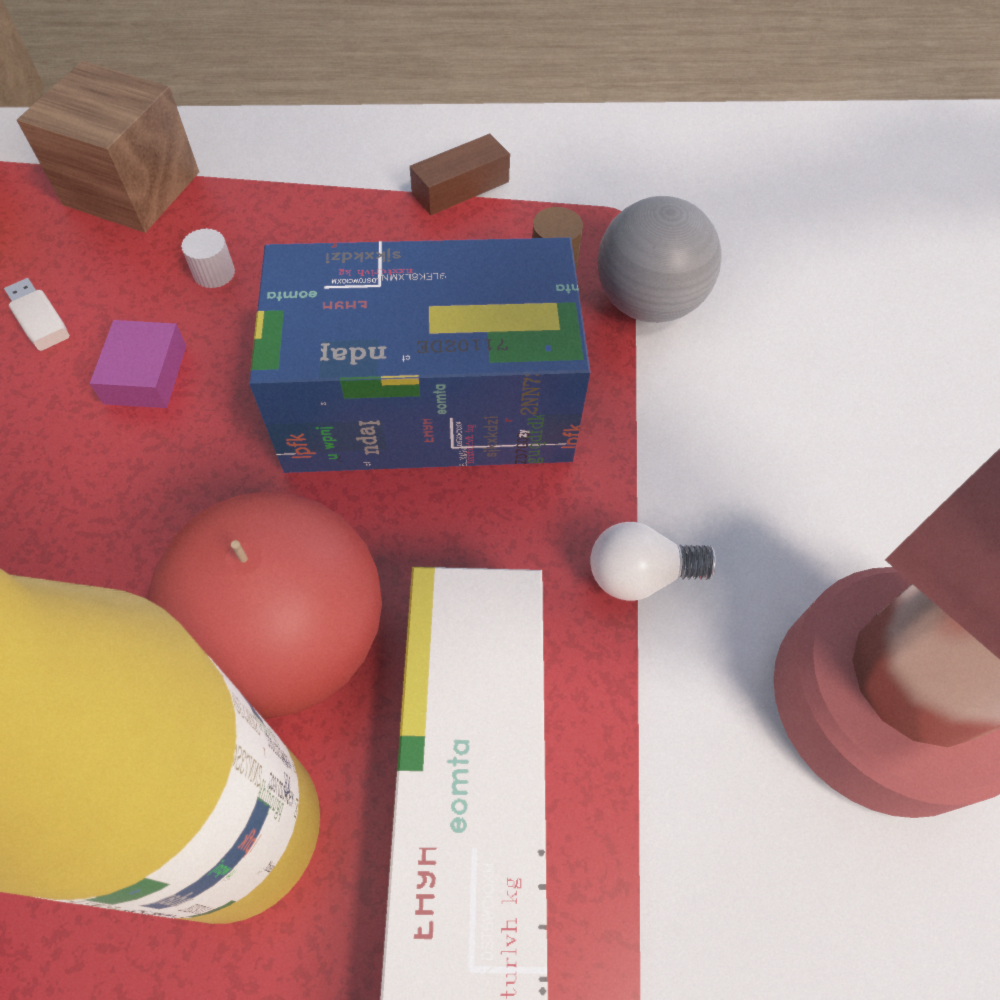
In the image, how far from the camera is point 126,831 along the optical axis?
0.494ft

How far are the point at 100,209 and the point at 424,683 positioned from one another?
31.3 cm

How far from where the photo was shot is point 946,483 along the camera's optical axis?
36.3 centimetres

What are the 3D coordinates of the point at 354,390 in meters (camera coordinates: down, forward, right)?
(-0.041, 0.306, -0.054)

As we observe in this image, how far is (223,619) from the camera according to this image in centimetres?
24.9

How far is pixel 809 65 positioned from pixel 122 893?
238.4cm

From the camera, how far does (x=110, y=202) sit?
0.411 metres

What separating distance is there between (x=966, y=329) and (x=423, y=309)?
0.277 m

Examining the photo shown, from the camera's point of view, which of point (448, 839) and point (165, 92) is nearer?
point (448, 839)

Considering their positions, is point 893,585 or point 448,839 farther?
point 893,585

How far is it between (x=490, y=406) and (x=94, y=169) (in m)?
0.239

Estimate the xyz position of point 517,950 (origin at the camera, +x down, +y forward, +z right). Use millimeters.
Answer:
(129, 234, 5)

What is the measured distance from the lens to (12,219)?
42.5 cm

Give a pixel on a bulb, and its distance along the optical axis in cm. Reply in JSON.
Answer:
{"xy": [645, 561], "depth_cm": 30.6}

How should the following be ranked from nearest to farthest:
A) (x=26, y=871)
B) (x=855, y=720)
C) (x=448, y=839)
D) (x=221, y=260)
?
(x=26, y=871)
(x=448, y=839)
(x=855, y=720)
(x=221, y=260)

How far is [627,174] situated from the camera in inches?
18.04

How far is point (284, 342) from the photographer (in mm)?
307

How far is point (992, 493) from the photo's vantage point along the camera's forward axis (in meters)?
0.190
